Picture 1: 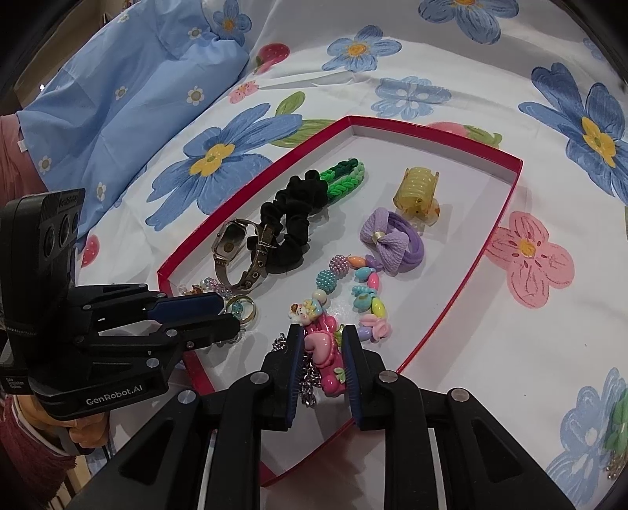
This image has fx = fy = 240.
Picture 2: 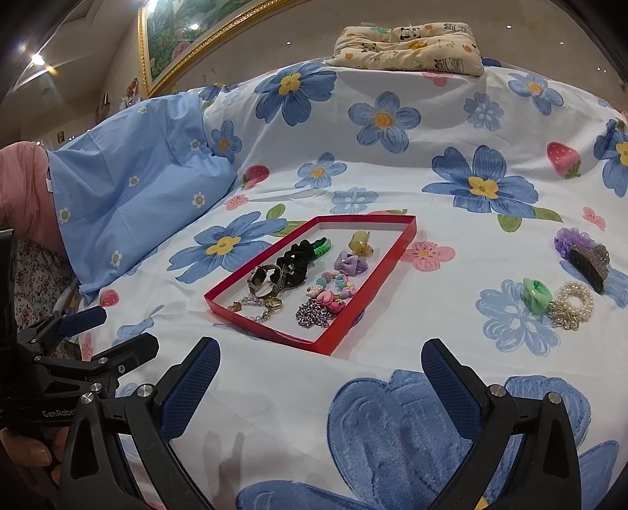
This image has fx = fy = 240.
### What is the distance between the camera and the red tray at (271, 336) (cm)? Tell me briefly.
Depth: 22.4 centimeters.

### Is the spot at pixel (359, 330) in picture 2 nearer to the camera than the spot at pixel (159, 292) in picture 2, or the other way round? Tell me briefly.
It looks like the spot at pixel (359, 330) in picture 2 is nearer.

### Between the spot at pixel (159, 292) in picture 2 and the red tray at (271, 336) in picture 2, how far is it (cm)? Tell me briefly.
~30.3 centimeters

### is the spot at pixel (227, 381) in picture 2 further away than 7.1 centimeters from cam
Yes.

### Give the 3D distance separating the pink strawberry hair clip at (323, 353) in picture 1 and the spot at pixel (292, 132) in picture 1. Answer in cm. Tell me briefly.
Roughly 28.2 centimeters in a straight line.

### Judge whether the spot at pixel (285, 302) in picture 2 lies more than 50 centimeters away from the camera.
No.

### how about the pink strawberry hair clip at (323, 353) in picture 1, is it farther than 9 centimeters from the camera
Yes.

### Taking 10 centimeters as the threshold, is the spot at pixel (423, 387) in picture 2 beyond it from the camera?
Yes.

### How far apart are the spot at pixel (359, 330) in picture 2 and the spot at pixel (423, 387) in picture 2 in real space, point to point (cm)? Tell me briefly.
It comes to 10.0 centimeters.

